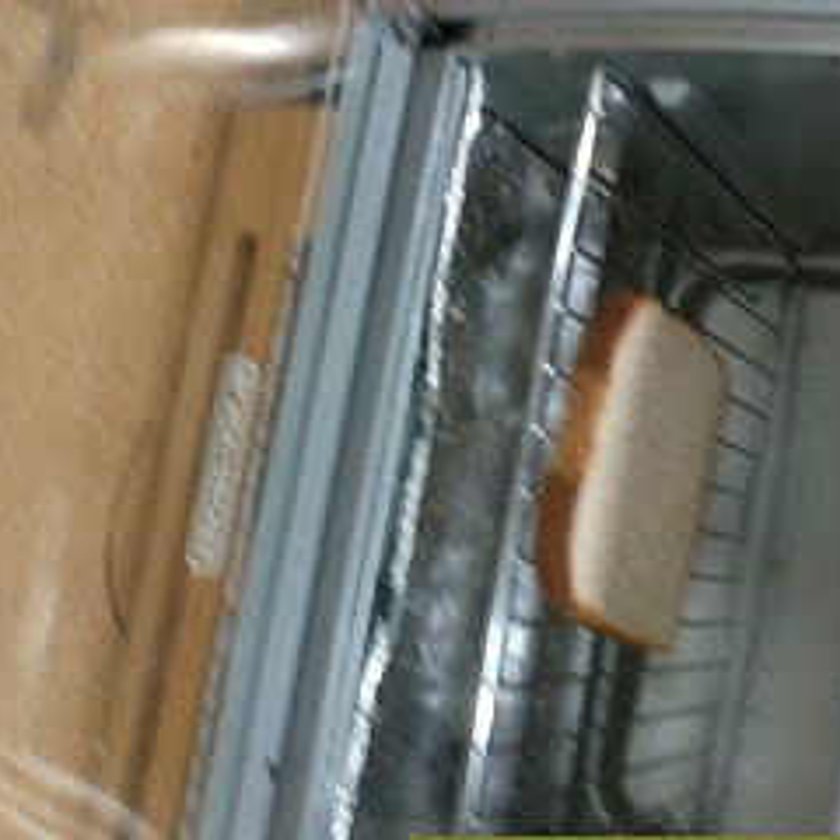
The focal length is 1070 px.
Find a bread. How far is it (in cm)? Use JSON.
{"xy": [624, 498], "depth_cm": 32.8}
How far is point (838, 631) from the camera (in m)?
0.470
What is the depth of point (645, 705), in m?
0.494
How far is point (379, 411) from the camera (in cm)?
33.1
